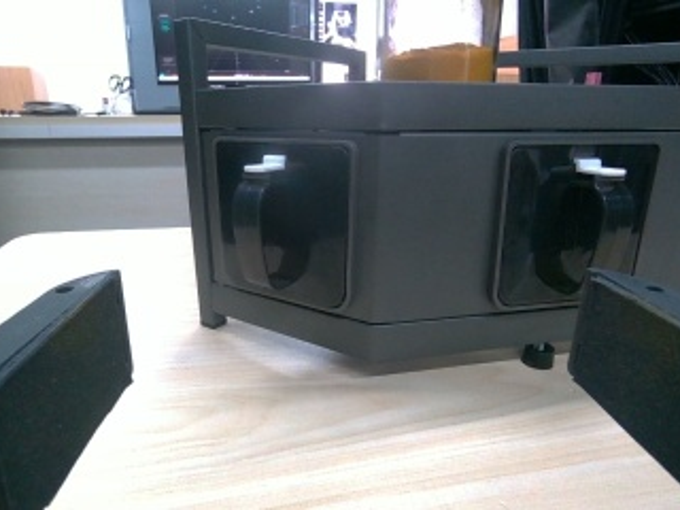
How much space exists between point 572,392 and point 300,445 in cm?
11.7

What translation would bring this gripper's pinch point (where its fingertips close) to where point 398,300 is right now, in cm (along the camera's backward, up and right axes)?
(-7.1, -1.1, 2.1)

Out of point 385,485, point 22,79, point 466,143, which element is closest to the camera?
point 385,485

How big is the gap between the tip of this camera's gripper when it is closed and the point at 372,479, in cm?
7.1

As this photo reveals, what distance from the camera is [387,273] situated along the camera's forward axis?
0.179 metres

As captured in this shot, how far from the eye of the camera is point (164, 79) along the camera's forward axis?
171.3 cm

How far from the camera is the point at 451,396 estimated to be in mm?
191

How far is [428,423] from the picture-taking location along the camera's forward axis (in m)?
0.173

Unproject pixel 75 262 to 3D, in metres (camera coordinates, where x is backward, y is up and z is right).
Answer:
(-0.332, -0.006, -0.200)

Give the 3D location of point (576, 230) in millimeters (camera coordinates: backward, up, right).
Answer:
(-188, 10, 92)

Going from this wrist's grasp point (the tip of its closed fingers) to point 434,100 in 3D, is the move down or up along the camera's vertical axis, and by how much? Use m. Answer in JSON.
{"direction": "up", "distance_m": 0.061}

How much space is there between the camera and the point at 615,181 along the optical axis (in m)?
0.181

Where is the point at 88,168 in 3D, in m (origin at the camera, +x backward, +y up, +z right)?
(-1.423, 0.279, -0.814)

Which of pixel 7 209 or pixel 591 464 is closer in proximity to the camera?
pixel 591 464

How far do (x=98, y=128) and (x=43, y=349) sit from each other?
1.561m

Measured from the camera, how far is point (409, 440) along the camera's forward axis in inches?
6.39

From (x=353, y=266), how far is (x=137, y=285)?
176 mm

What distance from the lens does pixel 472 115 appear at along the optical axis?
172mm

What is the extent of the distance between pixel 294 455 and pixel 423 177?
107mm

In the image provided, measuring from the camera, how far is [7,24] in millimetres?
3189

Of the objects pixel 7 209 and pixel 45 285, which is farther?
pixel 7 209

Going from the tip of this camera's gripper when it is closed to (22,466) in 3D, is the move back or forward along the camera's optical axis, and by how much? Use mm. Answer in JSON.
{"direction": "back", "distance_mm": 54}

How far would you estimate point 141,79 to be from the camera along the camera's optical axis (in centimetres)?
167.4

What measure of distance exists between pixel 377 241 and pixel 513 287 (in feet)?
0.216

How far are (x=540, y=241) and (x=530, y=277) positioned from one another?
16mm

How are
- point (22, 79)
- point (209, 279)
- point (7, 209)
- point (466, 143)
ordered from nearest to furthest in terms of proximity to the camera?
point (466, 143) → point (209, 279) → point (7, 209) → point (22, 79)

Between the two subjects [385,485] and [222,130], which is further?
[222,130]
